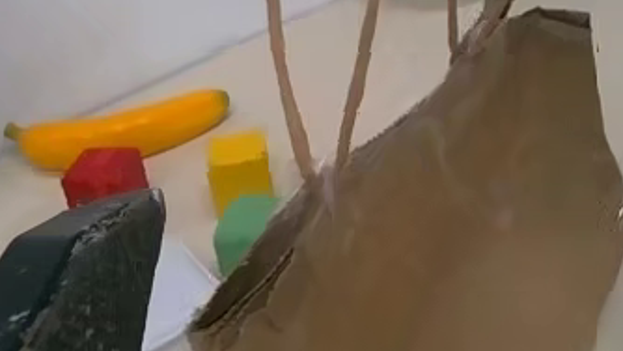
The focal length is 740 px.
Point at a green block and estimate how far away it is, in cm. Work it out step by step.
Position in the image: (243, 221)
Opposite edges: (217, 257), (262, 195)
Apparent size = √((262 - 217)² + (257 - 195)²) = 77 px
Real size ≈ 4.5 cm
Distance from the camera = focal length × real size / apparent size = 740 × 4.5 / 77 = 43.2 cm
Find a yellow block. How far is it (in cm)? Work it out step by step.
Position in the image: (239, 168)
Opposite edges: (208, 178), (268, 168)
Apparent size = √((268 - 208)² + (178 - 168)²) = 61 px
Real size ≈ 4.0 cm
Distance from the camera = focal length × real size / apparent size = 740 × 4.0 / 61 = 48.5 cm
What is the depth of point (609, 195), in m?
0.331
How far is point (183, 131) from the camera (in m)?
0.606
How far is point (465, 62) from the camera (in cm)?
26.6
